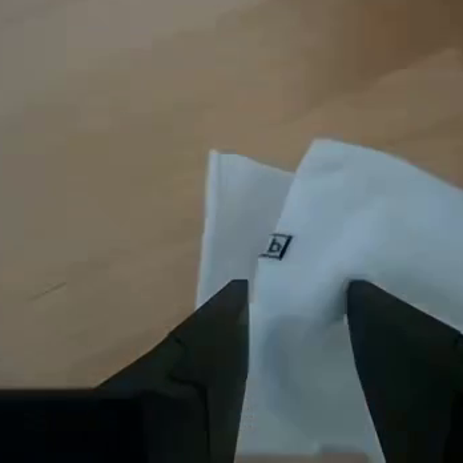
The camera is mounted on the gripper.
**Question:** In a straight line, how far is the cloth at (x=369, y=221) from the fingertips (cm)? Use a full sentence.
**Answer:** The Euclidean distance from the gripper fingertips to the cloth at (x=369, y=221) is 3.5 cm.

